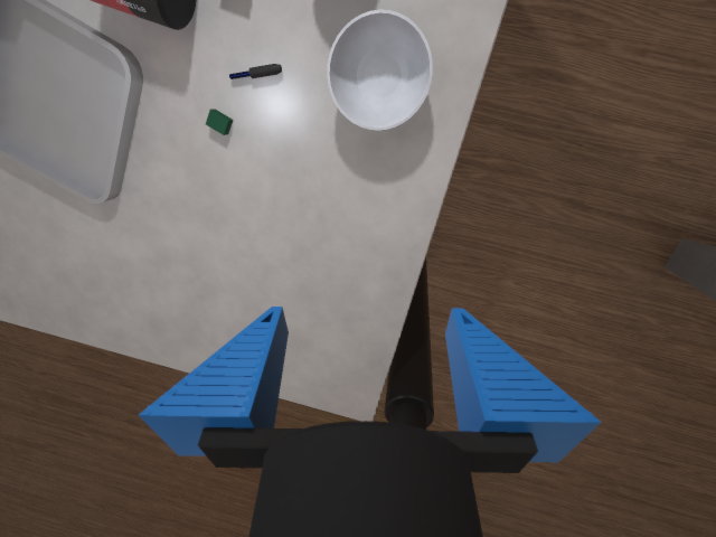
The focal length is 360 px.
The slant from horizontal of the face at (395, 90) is 5°.
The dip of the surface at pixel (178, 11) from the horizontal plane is 90°.
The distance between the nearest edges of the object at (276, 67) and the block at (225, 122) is 1.8 in.
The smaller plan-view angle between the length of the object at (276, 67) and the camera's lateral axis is 7°.
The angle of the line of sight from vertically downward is 26°.
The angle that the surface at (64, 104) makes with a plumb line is 90°.
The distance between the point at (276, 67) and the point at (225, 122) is 4.0 in.
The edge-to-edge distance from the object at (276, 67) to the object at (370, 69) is 3.0 in.
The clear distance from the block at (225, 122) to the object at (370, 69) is 6.2 in.
